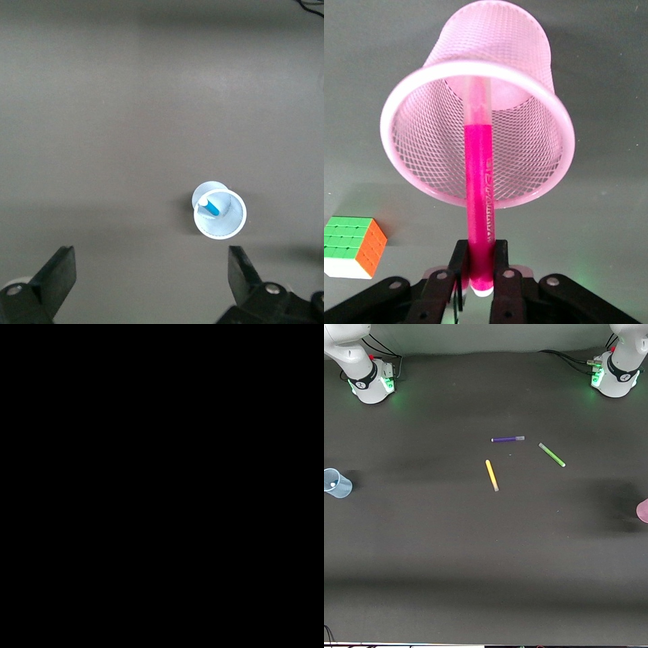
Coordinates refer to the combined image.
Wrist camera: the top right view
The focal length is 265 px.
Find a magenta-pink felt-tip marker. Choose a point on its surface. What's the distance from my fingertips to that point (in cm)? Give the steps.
Where the fingertips would meet: at (482, 266), depth ≈ 16.4 cm
Magenta-pink felt-tip marker: at (480, 205), depth ≈ 13.8 cm
Ahead = object depth − fingertip depth = 13.8 − 16.4 = -2.6 cm
Right of the fingertips ≈ 0.0 cm
Down from the fingertips ≈ -4.2 cm
Distance = √(ahead² + right² + down²) = √((-2.6)² + 0.0² + (-4.2)²) = 4.9 cm
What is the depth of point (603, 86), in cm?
20.0
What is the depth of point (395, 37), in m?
0.183
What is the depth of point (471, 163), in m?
0.133
